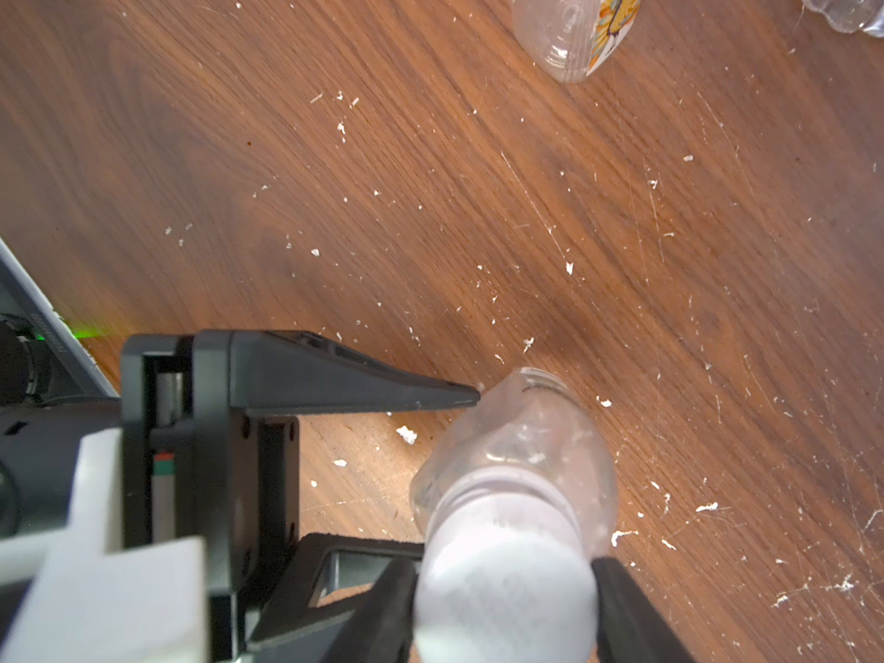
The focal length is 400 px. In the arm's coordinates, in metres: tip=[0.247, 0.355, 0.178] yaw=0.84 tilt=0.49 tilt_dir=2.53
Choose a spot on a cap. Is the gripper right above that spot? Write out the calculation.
Cap: at (506, 617)
Going straight down, the gripper lands at: (488, 581)
Error right in the image: about 0.004 m
Error up in the image: about 0.002 m
Image right, in the arm's axes = (cos(yaw), sin(yaw)) = (cos(0.84), sin(0.84)) = (0.667, 0.745)
Image up, in the arm's axes = (-sin(yaw), cos(yaw)) = (-0.745, 0.667)
Move = error right * image right + error up * image up = 0.004 * (0.667, 0.745) + 0.002 * (-0.745, 0.667) = (0.001, 0.004) m
Goal = tip + move = (0.247, 0.355) + (0.001, 0.004) = (0.248, 0.359) m
Length of the move = sqrt(0.001^2 + 0.004^2) = 0.004 m
Lined up (within 0.02 m)? 0.004 < 0.02, so yes
